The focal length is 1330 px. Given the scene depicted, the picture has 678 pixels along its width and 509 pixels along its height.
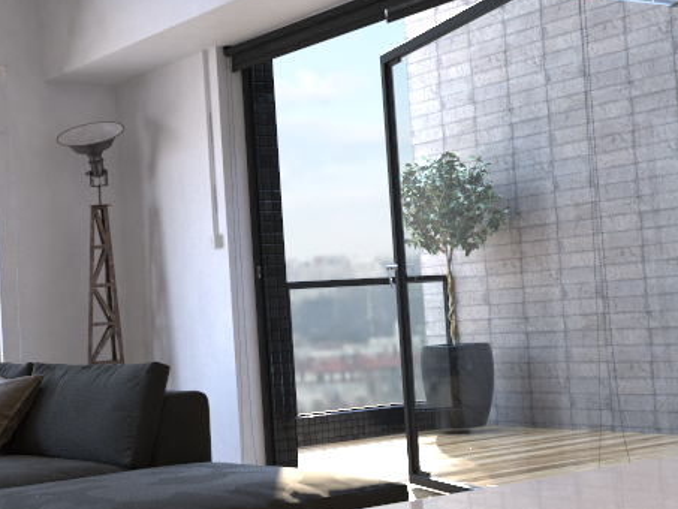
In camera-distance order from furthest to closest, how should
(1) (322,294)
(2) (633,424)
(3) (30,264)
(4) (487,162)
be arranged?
(1) (322,294), (3) (30,264), (4) (487,162), (2) (633,424)

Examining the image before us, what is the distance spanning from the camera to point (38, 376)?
16.0ft

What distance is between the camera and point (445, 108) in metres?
5.81

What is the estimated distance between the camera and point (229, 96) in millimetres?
6019

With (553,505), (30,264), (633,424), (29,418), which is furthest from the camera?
(30,264)

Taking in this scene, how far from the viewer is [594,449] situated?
189 inches

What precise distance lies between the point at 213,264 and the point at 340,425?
2949mm

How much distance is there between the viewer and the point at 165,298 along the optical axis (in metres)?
6.42

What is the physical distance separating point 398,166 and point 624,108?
6.36ft

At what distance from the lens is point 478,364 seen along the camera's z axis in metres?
5.63

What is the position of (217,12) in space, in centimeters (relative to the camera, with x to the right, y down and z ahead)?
(-49, -98, 533)

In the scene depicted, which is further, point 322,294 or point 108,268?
point 322,294

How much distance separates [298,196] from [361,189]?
6.98 feet

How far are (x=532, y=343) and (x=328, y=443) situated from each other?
3653 millimetres

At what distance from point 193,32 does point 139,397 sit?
1.96 m

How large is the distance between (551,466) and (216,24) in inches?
88.6

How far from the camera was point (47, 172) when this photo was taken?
257 inches

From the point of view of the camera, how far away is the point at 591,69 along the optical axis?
4.68 meters

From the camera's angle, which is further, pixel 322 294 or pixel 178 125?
pixel 322 294

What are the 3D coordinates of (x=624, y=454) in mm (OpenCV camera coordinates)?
(973, 682, 4607)

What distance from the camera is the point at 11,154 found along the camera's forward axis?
6.41 m

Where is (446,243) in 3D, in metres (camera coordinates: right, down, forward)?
(0.47, -0.05, 5.86)
